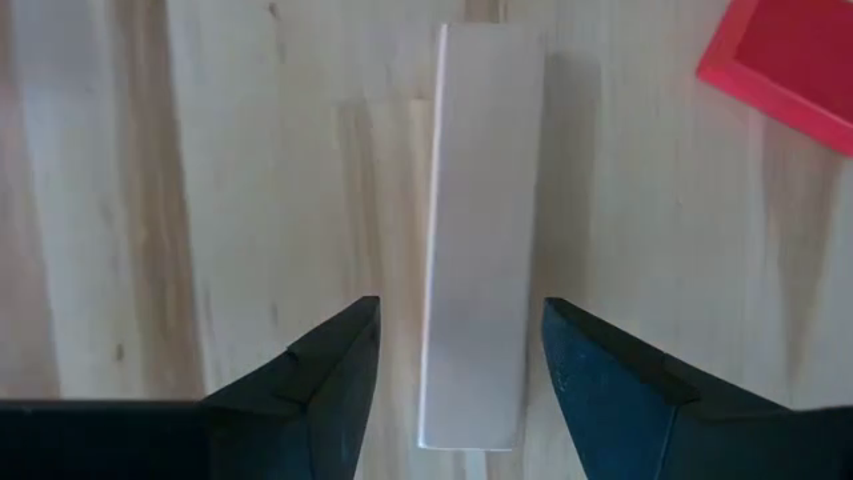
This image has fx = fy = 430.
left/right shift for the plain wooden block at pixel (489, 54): Right: 0.6 cm
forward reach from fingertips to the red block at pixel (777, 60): 3.4 cm
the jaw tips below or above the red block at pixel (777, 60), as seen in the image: Below
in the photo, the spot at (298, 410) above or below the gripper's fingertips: Below
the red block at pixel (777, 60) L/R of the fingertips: Right
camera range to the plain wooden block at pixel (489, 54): 11.5 cm
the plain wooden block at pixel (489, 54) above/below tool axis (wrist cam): Up: 6.4 cm
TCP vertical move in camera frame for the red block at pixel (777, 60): Up
